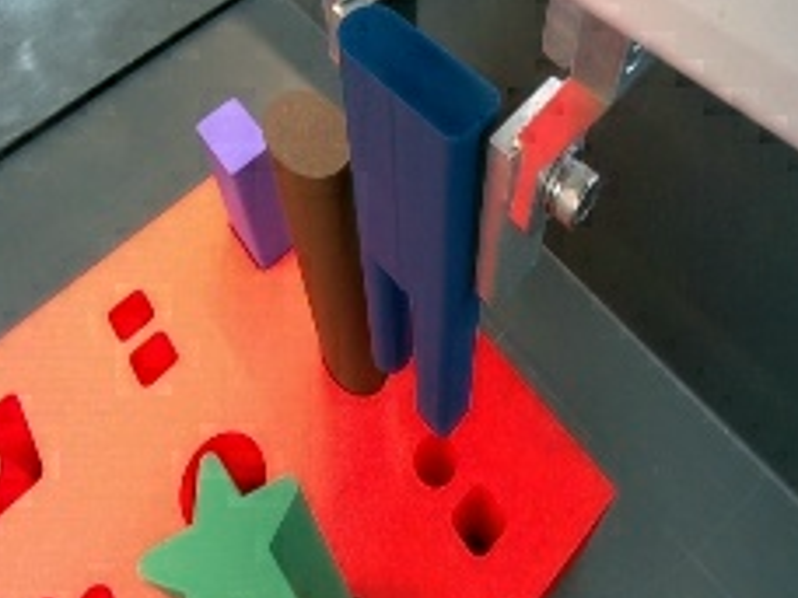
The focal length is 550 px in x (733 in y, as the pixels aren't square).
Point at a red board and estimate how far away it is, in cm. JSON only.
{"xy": [446, 550], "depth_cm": 20.9}
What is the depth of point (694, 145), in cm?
24.5
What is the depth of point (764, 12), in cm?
6.1
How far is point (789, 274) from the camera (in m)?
0.232
